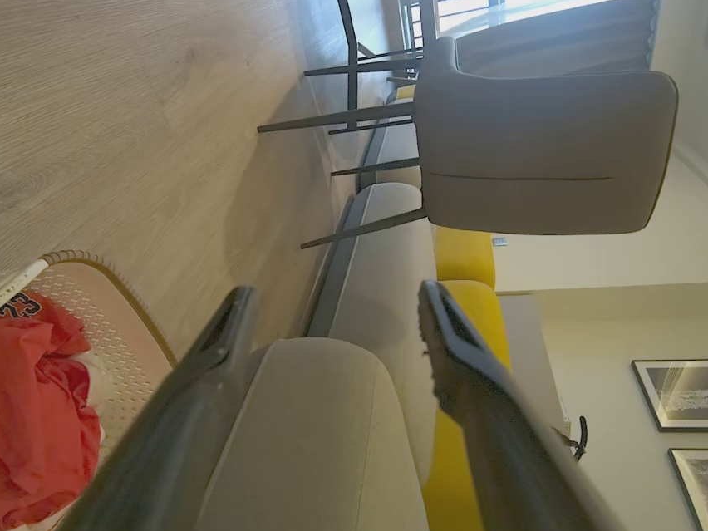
Query: How far is the spot at (638, 430) from the spot at (682, 333)? Measure in feet.
Result: Approximately 2.7 feet.
Query: What distance separates the spot at (604, 311) from the camera? Measure in feet.
Result: 9.1 feet.
Query: is the spot at (288, 240) more distant from the lens than the spot at (671, 431)
True or false?
Result: false
Query: I'd like the distance from the camera to the spot at (682, 333). Measure in feet.
Result: The depth is 8.7 feet.
Query: Is the spot at (490, 275) in excess of 20 feet from the lens? True or false?
Result: false
Query: Please compare the spot at (638, 430) and the spot at (391, 266) and say which is nearer to the camera.
Result: It looks like the spot at (391, 266) is nearer.
Query: How far do you reckon the spot at (490, 275) is from the spot at (391, 266)? Measure in feet.
Result: I get 4.0 feet.
Query: Based on this photo, what's the distance between the spot at (288, 240) and the spot at (671, 431)? Measure in feet.
Result: Estimated: 8.0 feet.
